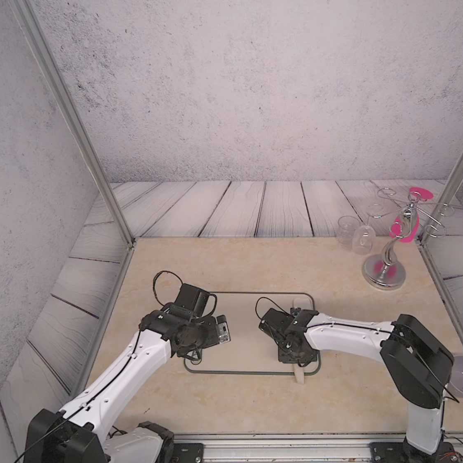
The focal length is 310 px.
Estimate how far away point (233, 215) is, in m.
1.19
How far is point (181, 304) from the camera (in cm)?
64.1
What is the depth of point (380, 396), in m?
0.85
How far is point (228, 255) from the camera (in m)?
1.20
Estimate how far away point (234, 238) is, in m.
1.25
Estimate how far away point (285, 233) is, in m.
1.27
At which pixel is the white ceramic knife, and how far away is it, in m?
(299, 372), 0.866 m
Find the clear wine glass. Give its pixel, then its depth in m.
(363, 237), 1.037 m
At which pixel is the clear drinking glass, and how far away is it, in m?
(345, 224), 1.219 m
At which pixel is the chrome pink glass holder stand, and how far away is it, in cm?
(379, 272), 111.8 cm
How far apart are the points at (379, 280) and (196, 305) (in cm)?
74.3
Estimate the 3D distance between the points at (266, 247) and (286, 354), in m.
0.50
